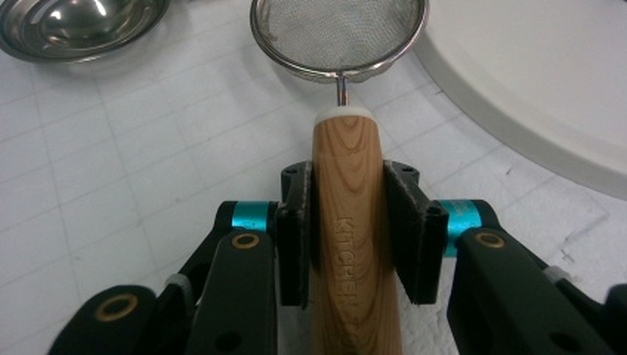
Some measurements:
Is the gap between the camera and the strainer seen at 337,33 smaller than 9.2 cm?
no
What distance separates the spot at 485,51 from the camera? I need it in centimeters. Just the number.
13.1
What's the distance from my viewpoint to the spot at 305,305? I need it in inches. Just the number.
3.0
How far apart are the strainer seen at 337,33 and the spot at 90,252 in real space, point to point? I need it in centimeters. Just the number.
13.4
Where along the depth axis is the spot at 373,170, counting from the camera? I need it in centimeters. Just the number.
8.8
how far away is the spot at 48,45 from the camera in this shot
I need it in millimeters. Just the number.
131
